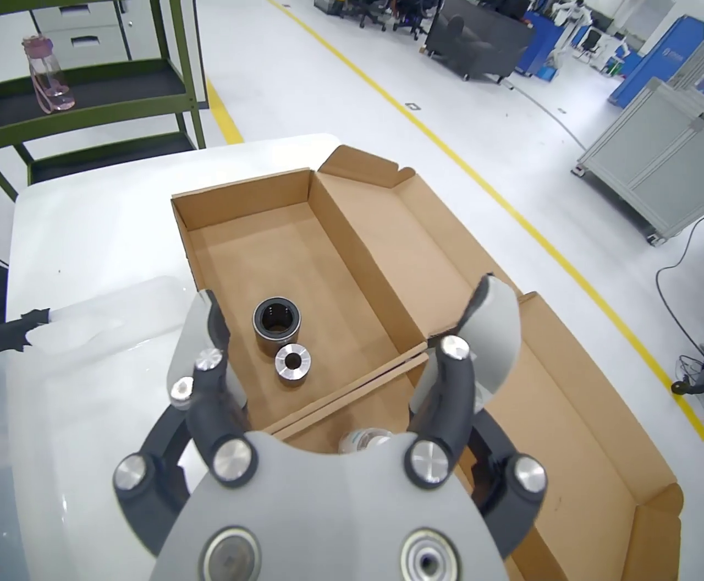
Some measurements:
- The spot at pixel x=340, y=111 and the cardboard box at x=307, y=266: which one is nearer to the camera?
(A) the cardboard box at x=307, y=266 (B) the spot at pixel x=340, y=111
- A
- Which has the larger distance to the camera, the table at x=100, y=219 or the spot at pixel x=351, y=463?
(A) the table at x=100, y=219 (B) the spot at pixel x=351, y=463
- A
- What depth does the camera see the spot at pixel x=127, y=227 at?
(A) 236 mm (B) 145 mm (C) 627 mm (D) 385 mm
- D
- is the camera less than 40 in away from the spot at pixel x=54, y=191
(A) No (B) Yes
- B
